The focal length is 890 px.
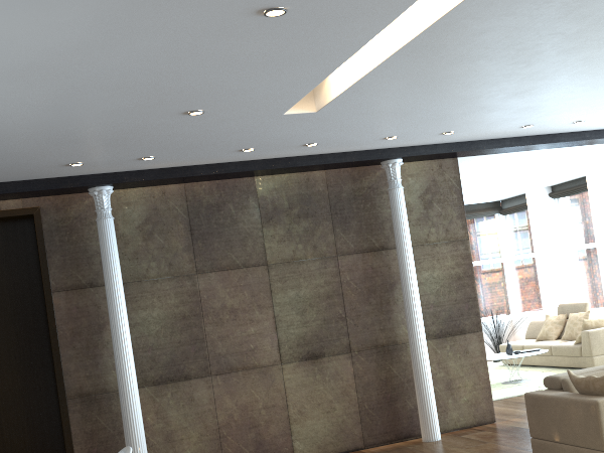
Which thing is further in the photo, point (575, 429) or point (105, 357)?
point (105, 357)

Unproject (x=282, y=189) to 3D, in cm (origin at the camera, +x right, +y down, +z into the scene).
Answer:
(-20, -37, 908)

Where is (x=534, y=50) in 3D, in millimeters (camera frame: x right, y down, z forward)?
(1500, -1131, 5825)

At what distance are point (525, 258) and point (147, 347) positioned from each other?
10.5 m

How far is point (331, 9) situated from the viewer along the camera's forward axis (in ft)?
14.5

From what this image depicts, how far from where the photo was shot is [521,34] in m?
5.39

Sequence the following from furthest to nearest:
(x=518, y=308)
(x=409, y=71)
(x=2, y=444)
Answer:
(x=518, y=308), (x=2, y=444), (x=409, y=71)

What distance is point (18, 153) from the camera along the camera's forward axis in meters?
6.76

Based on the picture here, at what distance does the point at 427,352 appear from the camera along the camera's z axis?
9046 millimetres

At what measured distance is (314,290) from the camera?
9.06 m

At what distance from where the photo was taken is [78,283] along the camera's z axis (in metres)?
8.37

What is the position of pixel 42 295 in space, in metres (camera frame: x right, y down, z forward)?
(-2.46, 0.66, 8.49)

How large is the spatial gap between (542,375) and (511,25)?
8617mm

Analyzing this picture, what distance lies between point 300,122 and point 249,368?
2829 mm

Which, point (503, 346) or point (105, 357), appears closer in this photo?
point (105, 357)

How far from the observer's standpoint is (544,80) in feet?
22.3

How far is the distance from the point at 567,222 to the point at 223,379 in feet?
30.3

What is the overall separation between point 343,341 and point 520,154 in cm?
362

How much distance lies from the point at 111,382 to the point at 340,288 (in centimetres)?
248

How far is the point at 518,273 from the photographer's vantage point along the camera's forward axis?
691 inches

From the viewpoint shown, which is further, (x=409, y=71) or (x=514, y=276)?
(x=514, y=276)

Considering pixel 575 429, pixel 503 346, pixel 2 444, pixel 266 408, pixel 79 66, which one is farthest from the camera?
pixel 503 346

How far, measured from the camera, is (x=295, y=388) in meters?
8.88
